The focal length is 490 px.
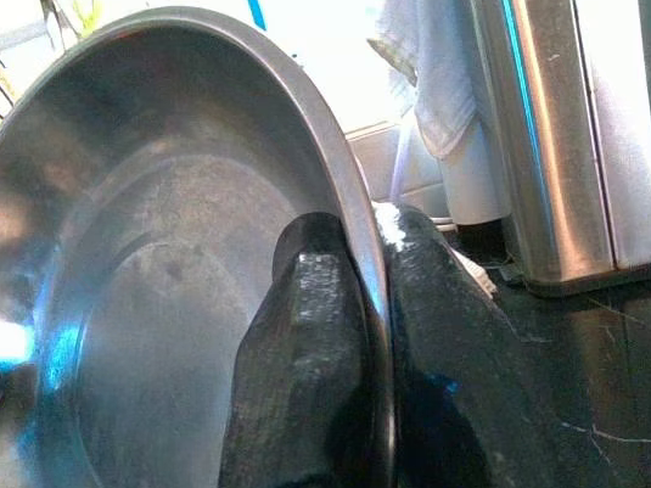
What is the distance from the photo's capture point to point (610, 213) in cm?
29.5

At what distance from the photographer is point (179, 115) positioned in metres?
0.140

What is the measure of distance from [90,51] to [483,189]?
0.339 m

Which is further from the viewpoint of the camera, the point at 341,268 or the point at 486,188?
the point at 486,188

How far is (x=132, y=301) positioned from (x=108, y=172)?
0.148 feet

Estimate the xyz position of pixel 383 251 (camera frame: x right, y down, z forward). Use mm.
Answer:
(9, 1, 72)

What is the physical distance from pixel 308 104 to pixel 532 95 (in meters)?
0.264

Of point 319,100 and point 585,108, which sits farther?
point 585,108

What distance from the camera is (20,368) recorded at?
167 millimetres

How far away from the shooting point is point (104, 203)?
16.6 cm

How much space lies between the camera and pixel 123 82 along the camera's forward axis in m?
0.137

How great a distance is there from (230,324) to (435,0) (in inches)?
12.70

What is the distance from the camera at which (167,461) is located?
5.18 inches

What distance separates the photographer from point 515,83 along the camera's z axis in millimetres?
304

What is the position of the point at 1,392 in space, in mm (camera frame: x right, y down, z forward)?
(-108, 50, 159)

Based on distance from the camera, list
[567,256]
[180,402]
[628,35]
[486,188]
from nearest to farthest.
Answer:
[180,402]
[628,35]
[567,256]
[486,188]

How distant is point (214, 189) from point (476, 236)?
13.52 inches

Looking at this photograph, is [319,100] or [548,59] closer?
[319,100]

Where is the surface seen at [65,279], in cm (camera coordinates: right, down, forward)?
(-9.4, 1.3, 17.2)

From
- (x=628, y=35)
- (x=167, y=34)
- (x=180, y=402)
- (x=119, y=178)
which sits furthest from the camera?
(x=628, y=35)

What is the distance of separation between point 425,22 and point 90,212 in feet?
0.982

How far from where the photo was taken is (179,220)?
5.82 inches

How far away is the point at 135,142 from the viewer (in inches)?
6.06
